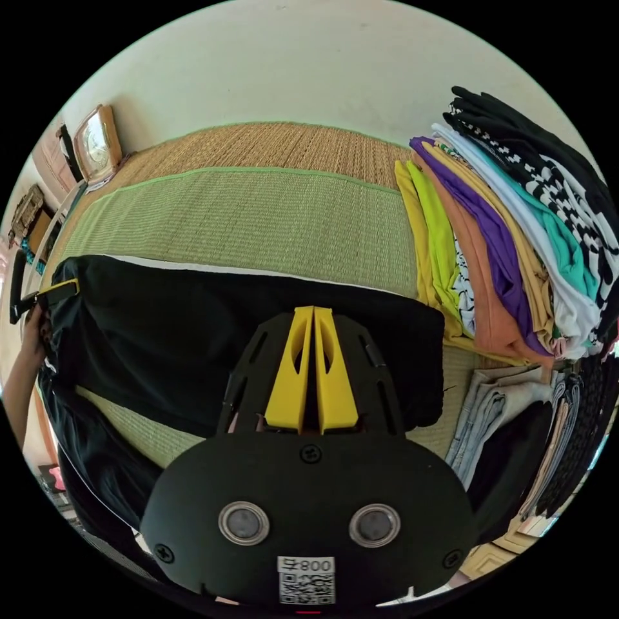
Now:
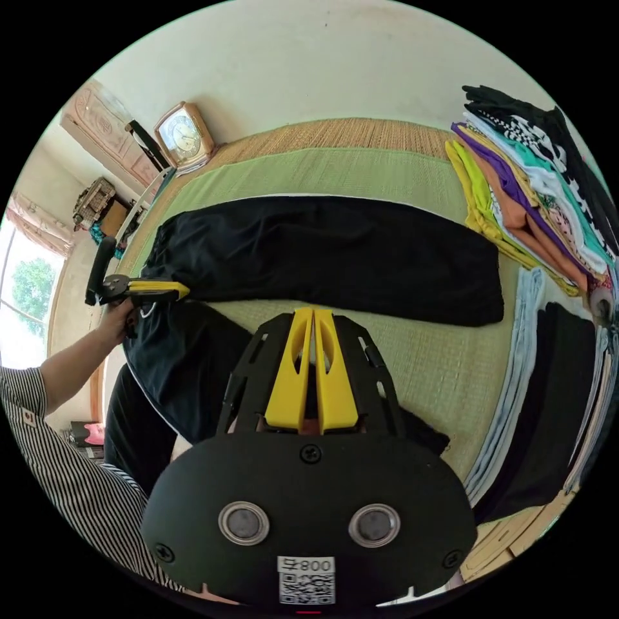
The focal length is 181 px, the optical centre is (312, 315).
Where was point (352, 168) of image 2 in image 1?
[250, 202]
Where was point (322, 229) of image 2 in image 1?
[184, 337]
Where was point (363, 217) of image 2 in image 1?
[244, 314]
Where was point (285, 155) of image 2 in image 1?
[177, 176]
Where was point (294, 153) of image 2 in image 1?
[187, 174]
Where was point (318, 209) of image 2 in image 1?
[183, 294]
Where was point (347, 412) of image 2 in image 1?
on the gripper
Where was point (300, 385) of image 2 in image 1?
on the gripper
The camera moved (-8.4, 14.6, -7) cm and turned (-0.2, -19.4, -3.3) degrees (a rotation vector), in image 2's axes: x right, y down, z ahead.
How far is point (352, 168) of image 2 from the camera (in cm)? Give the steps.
Same point in image 1: (250, 202)
Lens distortion: too large to triangulate
Depth: about 30.1 cm
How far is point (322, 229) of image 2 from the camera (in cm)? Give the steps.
Same point in image 1: (184, 337)
Lens distortion: too large to triangulate
Depth: about 25.9 cm
